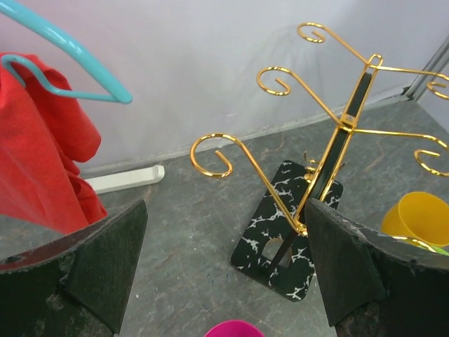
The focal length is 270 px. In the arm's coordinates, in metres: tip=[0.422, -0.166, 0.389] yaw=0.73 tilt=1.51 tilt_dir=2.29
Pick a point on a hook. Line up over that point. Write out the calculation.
Hook: pixel (297, 225)
Going straight down, the gripper lands at: (220, 313)
Offset right in the picture ≈ 0.064 m
Offset up in the picture ≈ 0.025 m
Picture right, in the arm's axes = (cos(yaw), sin(yaw)) = (cos(0.73), sin(0.73)) = (0.745, 0.667)
Picture up, in the arm's axes = (-sin(yaw), cos(yaw)) = (-0.667, 0.745)
Move = offset right · picture right + offset up · picture up = 0.064 · (0.745, 0.667) + 0.025 · (-0.667, 0.745) = (0.031, 0.061) m
Goal = tip + move = (0.422, -0.166) + (0.031, 0.061) = (0.453, -0.105) m
Length of the move = √(0.031² + 0.061²) = 0.068 m
Lined up before the move (within 0.02 m)? 0.068 ≥ 0.02, so no
